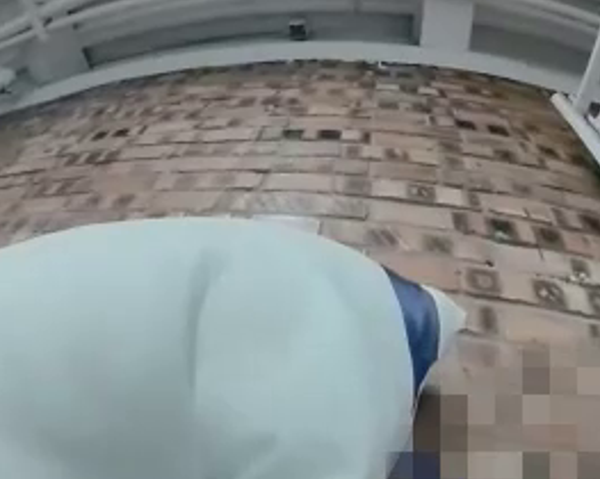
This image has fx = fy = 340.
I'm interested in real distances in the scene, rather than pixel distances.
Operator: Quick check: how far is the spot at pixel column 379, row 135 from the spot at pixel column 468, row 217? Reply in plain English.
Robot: Straight-line distance, the spot at pixel column 379, row 135 to the spot at pixel column 468, row 217: 28.4 cm.
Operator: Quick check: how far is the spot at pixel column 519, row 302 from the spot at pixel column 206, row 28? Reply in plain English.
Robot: Straight-line distance, the spot at pixel column 519, row 302 to the spot at pixel column 206, row 28: 196.6 cm.
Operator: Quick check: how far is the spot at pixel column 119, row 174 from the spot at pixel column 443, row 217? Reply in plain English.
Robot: Straight-line distance, the spot at pixel column 119, row 174 to the spot at pixel column 443, row 217: 63.4 cm.
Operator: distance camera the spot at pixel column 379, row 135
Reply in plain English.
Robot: Along the camera's viewing axis, the spot at pixel column 379, row 135 is 72.9 cm out.
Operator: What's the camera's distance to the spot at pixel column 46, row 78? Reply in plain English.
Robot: In this image, the depth of the spot at pixel column 46, row 78 is roughly 162.6 cm.
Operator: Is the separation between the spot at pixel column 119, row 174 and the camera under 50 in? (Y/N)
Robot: Y.
